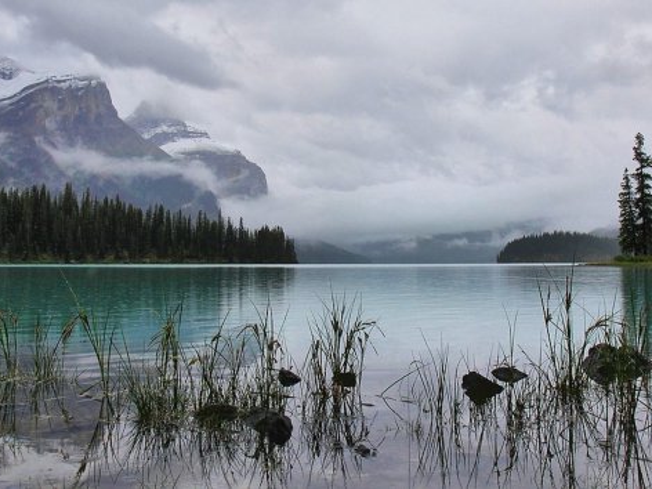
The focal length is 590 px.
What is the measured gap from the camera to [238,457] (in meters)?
9.03

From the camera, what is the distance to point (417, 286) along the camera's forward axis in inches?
2584

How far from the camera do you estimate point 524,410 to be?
11.3 metres

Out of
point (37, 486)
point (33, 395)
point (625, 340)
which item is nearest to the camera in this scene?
point (37, 486)

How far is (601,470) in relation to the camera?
8.36 metres

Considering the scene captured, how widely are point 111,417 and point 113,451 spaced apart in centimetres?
180

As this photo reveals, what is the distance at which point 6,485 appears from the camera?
7.80m

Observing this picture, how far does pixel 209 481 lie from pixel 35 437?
375 centimetres

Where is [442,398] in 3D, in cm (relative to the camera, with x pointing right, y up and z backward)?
(231, -305, -1171)

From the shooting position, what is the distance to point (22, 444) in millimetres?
9562

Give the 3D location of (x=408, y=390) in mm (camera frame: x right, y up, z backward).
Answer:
(1963, -3476, -14114)

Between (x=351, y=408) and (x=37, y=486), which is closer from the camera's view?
(x=37, y=486)

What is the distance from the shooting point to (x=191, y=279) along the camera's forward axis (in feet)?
254

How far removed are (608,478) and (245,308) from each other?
30.4 m

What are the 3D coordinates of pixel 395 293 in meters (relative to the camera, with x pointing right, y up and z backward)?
(6.34, -4.45, -53.67)

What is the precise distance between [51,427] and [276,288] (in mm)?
50121

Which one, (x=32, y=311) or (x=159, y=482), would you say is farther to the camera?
(x=32, y=311)

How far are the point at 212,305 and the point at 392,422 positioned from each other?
1115 inches

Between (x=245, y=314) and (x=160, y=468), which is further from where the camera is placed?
(x=245, y=314)

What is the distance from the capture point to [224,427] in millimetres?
10269

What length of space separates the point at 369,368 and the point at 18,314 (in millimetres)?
21159

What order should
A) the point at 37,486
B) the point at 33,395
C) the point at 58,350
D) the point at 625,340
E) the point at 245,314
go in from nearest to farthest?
1. the point at 37,486
2. the point at 625,340
3. the point at 33,395
4. the point at 58,350
5. the point at 245,314

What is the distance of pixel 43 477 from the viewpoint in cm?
813
